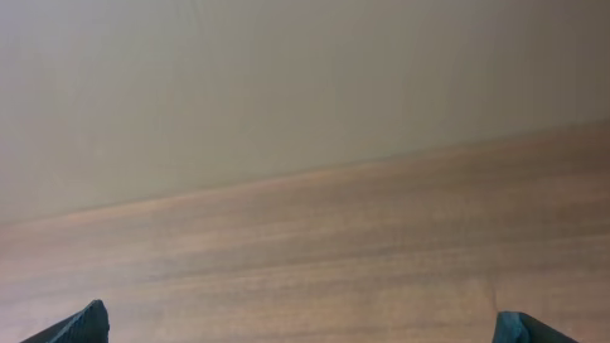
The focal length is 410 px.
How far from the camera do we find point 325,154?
630 millimetres

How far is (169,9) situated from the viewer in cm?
56.3

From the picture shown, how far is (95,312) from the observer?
0.089 m

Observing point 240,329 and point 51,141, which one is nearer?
point 240,329

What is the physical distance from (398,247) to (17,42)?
0.621 m

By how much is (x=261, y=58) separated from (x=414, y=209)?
11.62 inches

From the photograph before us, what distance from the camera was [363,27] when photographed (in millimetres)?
544

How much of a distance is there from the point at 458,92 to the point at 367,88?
0.125 m

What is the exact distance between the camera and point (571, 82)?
54.3 centimetres

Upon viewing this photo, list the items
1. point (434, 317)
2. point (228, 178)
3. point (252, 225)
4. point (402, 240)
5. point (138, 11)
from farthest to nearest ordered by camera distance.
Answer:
1. point (228, 178)
2. point (138, 11)
3. point (252, 225)
4. point (402, 240)
5. point (434, 317)

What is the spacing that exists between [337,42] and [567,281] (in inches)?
15.32

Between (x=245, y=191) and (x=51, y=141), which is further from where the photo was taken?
(x=51, y=141)

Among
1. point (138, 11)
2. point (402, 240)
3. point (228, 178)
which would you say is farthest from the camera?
point (228, 178)

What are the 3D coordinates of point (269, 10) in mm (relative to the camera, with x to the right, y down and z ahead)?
(-48, -214, 548)

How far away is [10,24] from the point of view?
0.599 m

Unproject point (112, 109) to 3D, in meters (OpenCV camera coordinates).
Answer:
(-0.300, -0.097, 0.639)

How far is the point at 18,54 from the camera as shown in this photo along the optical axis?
2.026 ft

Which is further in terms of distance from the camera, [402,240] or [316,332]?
[402,240]

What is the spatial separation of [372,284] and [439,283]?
5.9 cm

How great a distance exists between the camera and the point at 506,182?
479 mm

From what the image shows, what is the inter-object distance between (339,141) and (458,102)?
0.176m

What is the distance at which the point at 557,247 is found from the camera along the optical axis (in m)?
0.360

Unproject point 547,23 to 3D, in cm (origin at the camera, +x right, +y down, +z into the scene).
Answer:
(30.7, -18.7, 51.6)
